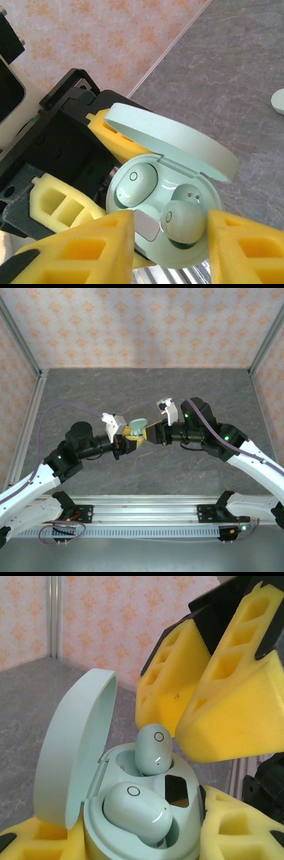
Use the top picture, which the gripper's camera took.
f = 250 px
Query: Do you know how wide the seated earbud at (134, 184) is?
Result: 1.5 centimeters
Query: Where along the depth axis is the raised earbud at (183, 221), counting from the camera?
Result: 9.1 centimeters
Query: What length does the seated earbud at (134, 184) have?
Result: 2.2 centimeters
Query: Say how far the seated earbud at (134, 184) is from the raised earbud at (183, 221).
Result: 3.1 centimeters
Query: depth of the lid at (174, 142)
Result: 8.4 centimeters
